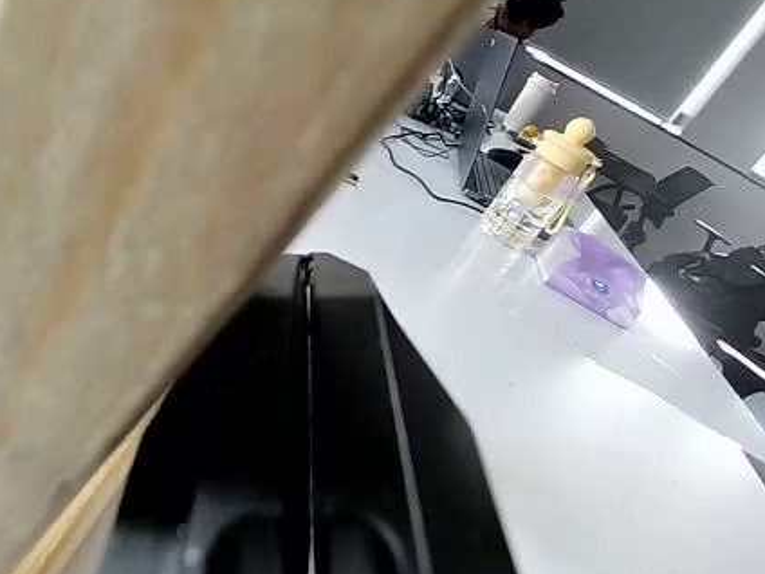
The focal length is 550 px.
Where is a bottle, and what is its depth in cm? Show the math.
Position in the image: (534, 201)
Edges: (519, 163), (572, 201)
Size in pixels = sqrt((572 - 519)^2 + (201 - 163)^2) = 65 px
Real size ≈ 8.5 cm
Depth = focal length * real size / size in pixels = 550 * 8.5 / 65 = 71.9 cm
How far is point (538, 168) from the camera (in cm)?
73.7
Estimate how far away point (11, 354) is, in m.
0.061
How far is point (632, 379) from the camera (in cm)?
55.9
